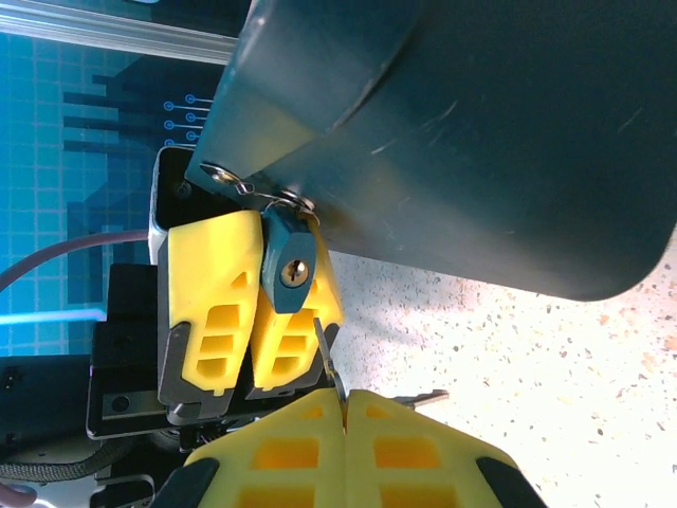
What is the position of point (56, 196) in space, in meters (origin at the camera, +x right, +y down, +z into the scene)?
(-0.483, -0.106, 0.698)

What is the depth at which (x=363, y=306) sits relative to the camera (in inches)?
12.07

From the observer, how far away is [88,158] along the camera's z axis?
721mm

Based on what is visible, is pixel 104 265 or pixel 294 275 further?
pixel 104 265

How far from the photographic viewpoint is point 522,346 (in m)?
0.17

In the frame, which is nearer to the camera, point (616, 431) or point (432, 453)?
point (432, 453)

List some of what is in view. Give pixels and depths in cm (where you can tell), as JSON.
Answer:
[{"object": "dark box", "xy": [476, 127]}, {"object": "small teal padlock", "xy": [287, 259], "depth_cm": 11.5}, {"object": "key", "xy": [326, 355]}]

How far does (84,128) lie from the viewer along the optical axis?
72.3 centimetres

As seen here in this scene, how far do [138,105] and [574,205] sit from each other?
0.85 meters

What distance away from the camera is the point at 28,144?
2.261ft

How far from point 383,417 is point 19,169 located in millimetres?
830

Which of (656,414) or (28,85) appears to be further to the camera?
(28,85)

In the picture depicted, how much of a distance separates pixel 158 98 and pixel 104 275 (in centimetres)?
34.2

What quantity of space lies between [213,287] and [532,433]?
0.14m

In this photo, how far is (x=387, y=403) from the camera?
0.08m

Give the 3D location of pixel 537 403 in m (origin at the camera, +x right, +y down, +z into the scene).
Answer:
(0.078, 0.057, 0.161)

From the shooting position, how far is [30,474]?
199 mm

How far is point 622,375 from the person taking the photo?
130 mm
